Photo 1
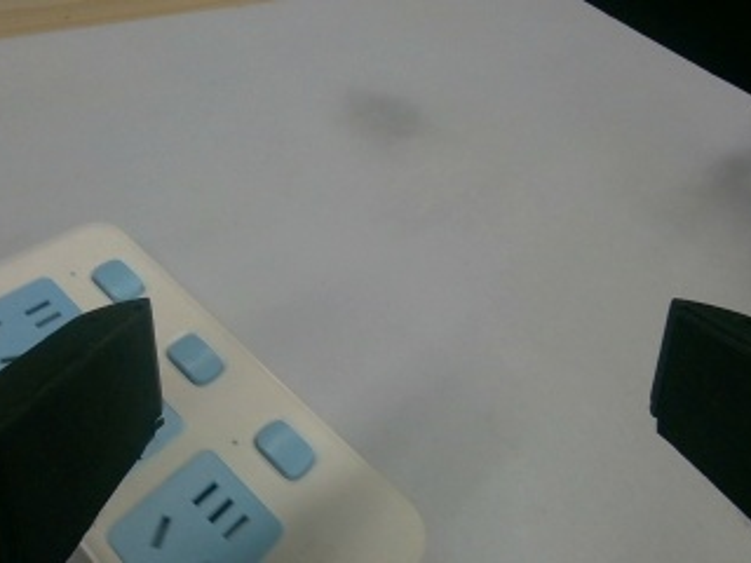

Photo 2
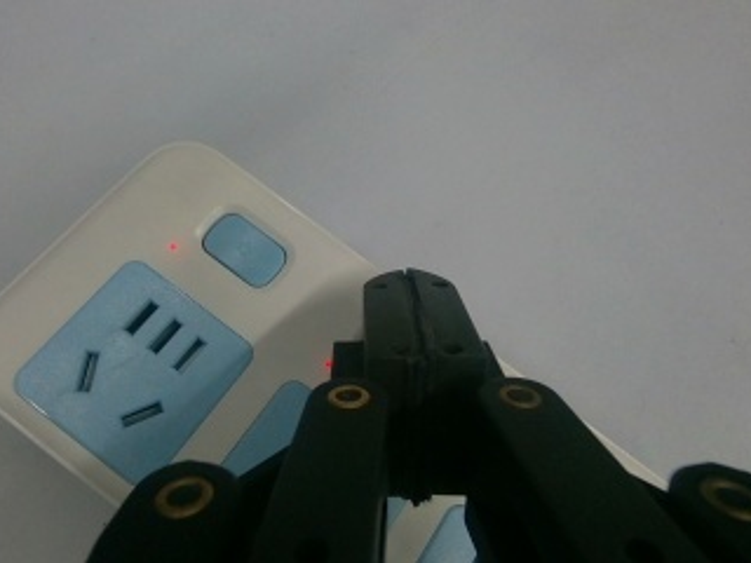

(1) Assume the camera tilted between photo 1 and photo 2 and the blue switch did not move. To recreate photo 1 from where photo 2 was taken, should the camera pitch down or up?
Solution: Up.
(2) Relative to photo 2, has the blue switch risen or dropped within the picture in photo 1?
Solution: Dropped.
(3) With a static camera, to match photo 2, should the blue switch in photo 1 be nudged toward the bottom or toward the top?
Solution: Toward the top.
